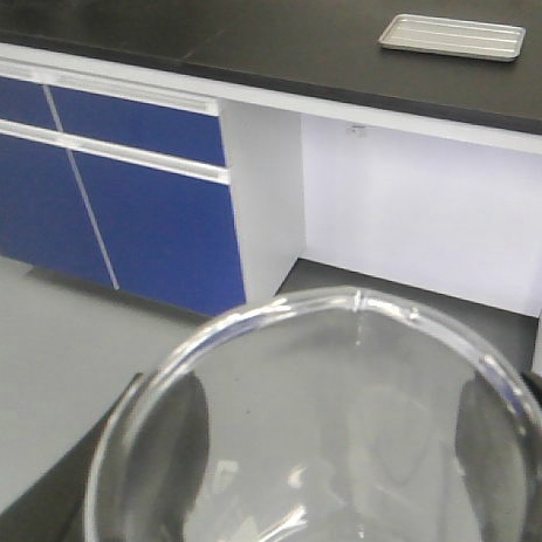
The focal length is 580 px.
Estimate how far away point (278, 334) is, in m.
0.11
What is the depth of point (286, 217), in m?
1.46
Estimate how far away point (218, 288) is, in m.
1.36
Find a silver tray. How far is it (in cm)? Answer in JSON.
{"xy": [446, 36], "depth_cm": 102.4}
